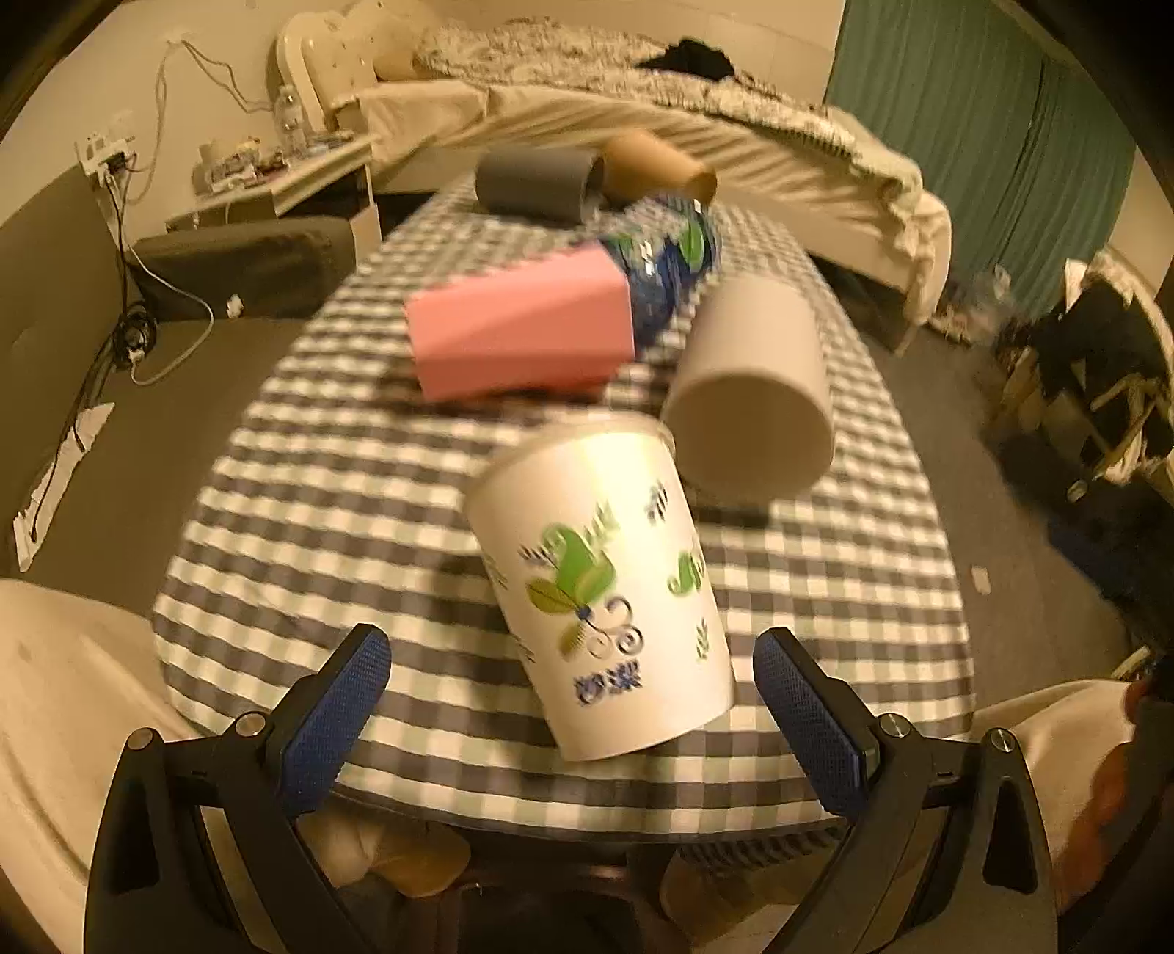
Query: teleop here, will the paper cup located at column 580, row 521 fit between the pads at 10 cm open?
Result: yes
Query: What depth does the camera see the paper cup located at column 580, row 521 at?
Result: about 10.6 cm
